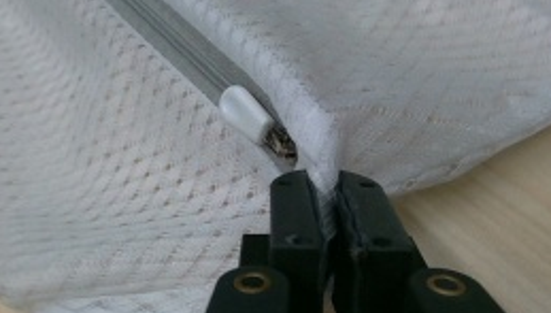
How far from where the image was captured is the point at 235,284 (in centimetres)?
6.8

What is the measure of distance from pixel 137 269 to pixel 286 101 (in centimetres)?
5.9

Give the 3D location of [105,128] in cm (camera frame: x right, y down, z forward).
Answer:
(-5.8, -0.9, 15.8)

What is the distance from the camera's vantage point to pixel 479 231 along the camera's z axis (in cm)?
12.1

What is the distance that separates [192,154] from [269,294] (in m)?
0.079

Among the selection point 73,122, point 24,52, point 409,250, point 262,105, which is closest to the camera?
point 409,250

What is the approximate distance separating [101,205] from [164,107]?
3.8cm

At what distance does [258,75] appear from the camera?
0.145m

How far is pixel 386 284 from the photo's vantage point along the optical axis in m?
0.072

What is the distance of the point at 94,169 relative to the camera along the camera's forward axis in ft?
0.485

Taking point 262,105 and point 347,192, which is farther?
point 262,105

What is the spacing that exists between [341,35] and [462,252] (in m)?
0.085

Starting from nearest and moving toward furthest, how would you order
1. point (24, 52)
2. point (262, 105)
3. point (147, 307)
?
1. point (147, 307)
2. point (262, 105)
3. point (24, 52)

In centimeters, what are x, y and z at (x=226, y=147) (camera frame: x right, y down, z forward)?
(-1.4, -0.2, 13.5)

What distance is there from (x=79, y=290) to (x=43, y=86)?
95mm

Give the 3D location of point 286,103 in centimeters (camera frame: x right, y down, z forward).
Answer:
(0.3, -1.4, 12.7)

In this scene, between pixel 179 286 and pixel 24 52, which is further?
pixel 24 52

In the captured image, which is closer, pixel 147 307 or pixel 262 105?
pixel 147 307

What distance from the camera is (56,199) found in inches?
5.63

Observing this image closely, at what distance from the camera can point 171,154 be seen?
0.462 ft

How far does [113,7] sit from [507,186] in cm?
15.4

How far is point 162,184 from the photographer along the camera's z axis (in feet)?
0.442

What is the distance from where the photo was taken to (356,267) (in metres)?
0.072
